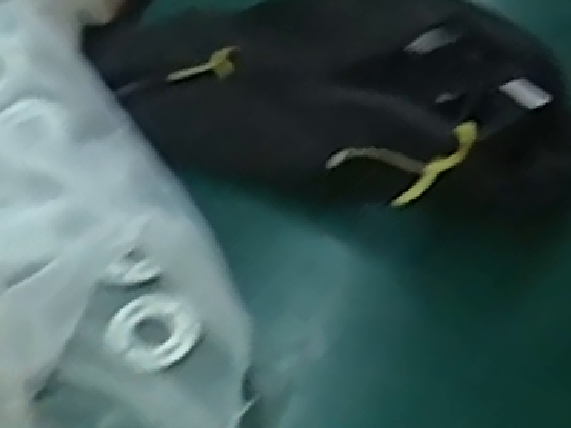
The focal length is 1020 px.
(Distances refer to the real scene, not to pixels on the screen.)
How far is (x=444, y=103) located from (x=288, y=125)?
0.09 meters

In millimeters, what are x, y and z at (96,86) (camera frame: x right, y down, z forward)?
(-108, -73, 581)

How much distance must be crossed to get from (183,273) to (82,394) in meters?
0.08

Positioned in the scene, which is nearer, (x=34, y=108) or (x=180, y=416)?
(x=180, y=416)

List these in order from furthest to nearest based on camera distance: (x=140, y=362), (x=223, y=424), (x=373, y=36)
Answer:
1. (x=373, y=36)
2. (x=140, y=362)
3. (x=223, y=424)

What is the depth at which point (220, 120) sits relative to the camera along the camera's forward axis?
601 mm

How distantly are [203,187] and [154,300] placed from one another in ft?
0.34

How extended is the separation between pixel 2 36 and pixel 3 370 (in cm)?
24.6

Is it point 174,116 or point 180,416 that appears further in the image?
point 174,116

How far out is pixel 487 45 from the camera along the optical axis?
59.2 centimetres

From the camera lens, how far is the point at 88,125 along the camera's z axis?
22.27 inches

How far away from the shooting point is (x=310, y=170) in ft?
1.89

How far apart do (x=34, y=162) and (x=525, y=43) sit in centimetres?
28.2

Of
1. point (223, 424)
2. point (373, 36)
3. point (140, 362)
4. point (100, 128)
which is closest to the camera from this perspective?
point (223, 424)

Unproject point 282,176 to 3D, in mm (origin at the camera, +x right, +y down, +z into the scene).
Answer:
(-2, -22, 589)

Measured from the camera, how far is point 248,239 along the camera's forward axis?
58.7 centimetres

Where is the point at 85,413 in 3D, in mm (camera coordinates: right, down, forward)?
(-95, 95, 488)

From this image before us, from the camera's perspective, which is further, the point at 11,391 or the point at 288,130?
the point at 288,130

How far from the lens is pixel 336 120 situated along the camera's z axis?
1.830ft

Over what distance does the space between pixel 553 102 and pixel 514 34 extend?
0.04m

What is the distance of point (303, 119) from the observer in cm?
57.2

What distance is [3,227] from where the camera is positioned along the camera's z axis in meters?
0.57

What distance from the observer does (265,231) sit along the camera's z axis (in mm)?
586
